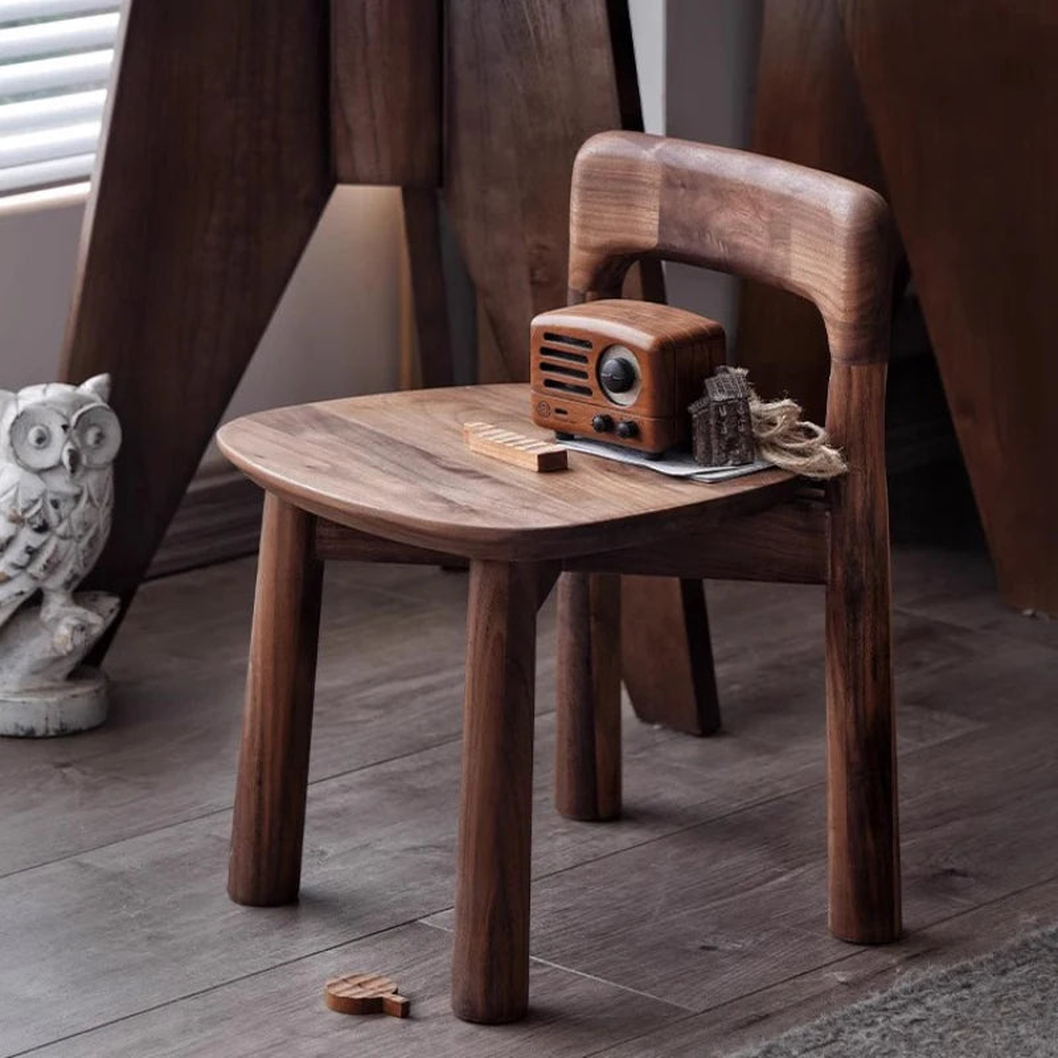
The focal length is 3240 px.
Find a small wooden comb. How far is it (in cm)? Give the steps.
Location: (515, 447)
Edge pixels: (463, 431), (568, 464)
Apparent size = sqrt((568 - 463)**2 + (464 - 431)**2) = 110 px
True size ~ 6.1 cm
Depth = focal length * true size / apparent size = 3240 * 6.1 / 110 = 179.7 cm
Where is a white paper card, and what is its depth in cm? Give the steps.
Location: (664, 462)
Edge pixels: (561, 443), (765, 470)
Apparent size = sqrt((765 - 561)**2 + (470 - 443)**2) = 206 px
True size ~ 11.3 cm
Depth = focal length * true size / apparent size = 3240 * 11.3 / 206 = 177.7 cm
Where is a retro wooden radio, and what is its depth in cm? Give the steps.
Location: (622, 372)
Edge pixels: (532, 374), (722, 363)
Apparent size = sqrt((722 - 532)**2 + (374 - 363)**2) = 190 px
True size ~ 10.7 cm
Depth = focal length * true size / apparent size = 3240 * 10.7 / 190 = 182.5 cm
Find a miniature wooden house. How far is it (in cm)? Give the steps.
Location: (724, 421)
Edge pixels: (721, 466), (726, 366)
Apparent size = sqrt((726 - 721)**2 + (466 - 366)**2) = 100 px
True size ~ 5.5 cm
Depth = focal length * true size / apparent size = 3240 * 5.5 / 100 = 178.2 cm
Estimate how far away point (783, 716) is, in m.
2.25
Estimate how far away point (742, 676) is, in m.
2.33
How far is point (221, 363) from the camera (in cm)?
226.2
